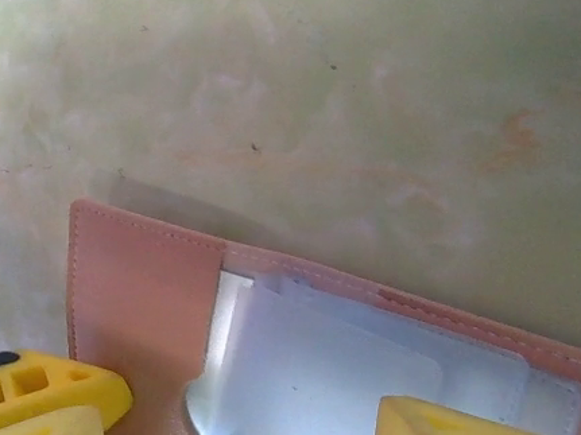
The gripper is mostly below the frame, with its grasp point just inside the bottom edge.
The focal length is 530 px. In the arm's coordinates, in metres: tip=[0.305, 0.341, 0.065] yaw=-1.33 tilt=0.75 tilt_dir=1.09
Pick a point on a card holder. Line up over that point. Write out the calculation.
Card holder: pixel (138, 300)
Spot straight below the gripper: (345, 369)
Offset right in the picture ≈ -0.068 m
Offset up in the picture ≈ 0.014 m
Picture right, in the arm's axes = (cos(yaw), sin(yaw)) = (cos(-1.33), sin(-1.33)) = (0.238, -0.971)
Picture up, in the arm's axes = (-sin(yaw), cos(yaw)) = (0.971, 0.238)
Move = offset right × picture right + offset up × picture up = -0.068 × (0.238, -0.971) + 0.014 × (0.971, 0.238) = (-0.003, 0.069) m
Target = tip + move = (0.305, 0.341) + (-0.003, 0.069) = (0.302, 0.410) m
Length of the move = √((-0.003)² + 0.069²) = 0.069 m
Lined up before the move (within 0.02 m)? 0.069 ≥ 0.02, so no
